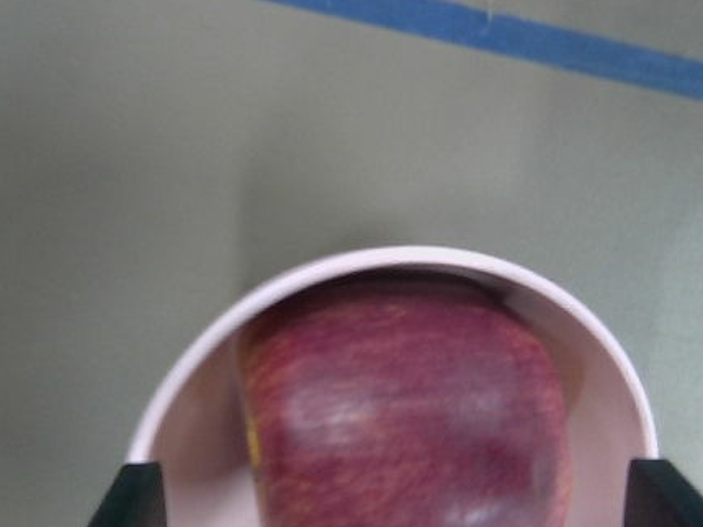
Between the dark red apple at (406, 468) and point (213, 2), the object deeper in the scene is point (213, 2).
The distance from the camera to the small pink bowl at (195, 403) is 0.171 metres.
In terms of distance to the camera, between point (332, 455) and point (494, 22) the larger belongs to point (494, 22).
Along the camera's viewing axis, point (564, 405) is 0.186 metres out.
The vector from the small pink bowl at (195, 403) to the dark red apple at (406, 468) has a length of 0.051 metres.
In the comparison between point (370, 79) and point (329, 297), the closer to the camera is point (329, 297).
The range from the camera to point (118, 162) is 0.191 metres.
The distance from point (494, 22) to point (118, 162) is 0.102 metres.
